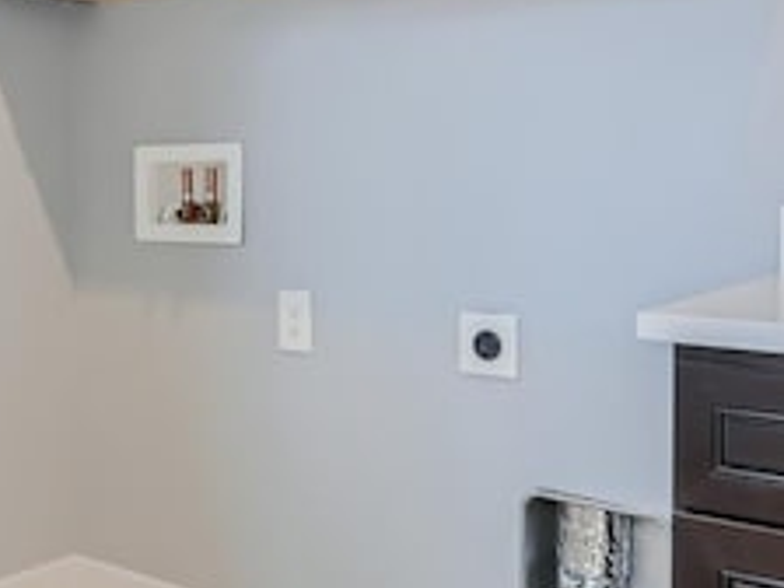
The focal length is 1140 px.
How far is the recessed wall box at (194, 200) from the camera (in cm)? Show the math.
Edges: (133, 194), (242, 194)
Actual span ~ 23.5 cm
Span in the image = 242 - 133 = 109 px
Depth = focal length * actual span / span in the image = 1140 * 23.5 / 109 = 245.8 cm
